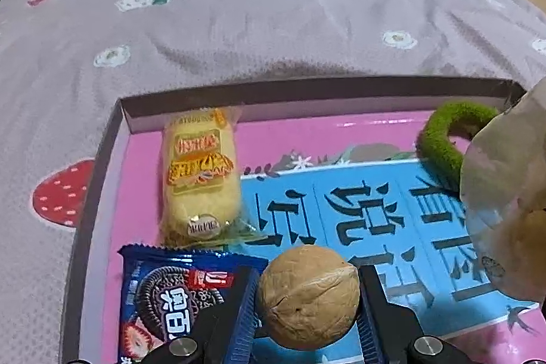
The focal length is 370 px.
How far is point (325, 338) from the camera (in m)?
0.10
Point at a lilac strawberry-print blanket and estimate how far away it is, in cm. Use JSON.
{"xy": [195, 23], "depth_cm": 33.5}
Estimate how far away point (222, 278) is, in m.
0.15
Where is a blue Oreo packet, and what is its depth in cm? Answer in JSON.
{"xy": [171, 304], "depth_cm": 13.6}
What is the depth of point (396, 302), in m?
0.17
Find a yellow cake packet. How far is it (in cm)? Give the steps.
Pixel: (198, 184)
Edges: (161, 186), (239, 172)
Apparent size = sqrt((239 - 161)^2 + (186 - 172)^2) = 79 px
Physical size: about 4.1 cm
Distance from the camera = focal length * physical size / apparent size = 370 * 4.1 / 79 = 19.2 cm
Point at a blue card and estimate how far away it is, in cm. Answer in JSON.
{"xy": [375, 214], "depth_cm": 20.2}
